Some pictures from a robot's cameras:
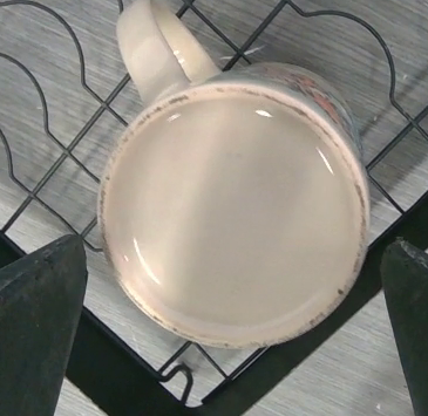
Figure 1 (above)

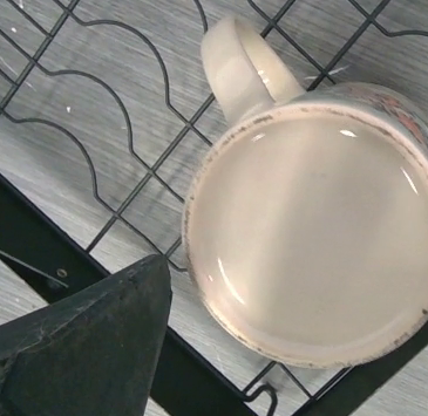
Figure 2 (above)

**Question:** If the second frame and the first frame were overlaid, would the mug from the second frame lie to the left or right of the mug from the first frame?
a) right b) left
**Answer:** a) right

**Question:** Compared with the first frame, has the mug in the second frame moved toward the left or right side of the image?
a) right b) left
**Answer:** a) right

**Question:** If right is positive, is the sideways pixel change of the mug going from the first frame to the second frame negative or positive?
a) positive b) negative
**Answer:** a) positive

